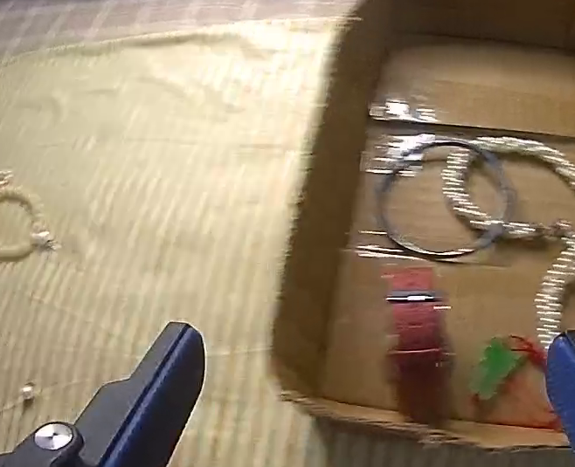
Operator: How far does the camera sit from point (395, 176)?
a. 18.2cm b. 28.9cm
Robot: b
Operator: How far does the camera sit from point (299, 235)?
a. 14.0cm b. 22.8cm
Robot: b
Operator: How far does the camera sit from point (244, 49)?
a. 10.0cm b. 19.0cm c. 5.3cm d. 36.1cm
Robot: d
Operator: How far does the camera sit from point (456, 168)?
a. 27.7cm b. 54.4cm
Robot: a
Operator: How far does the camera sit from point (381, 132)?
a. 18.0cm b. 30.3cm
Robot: b
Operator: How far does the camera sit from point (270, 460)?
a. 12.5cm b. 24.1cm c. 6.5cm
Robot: b
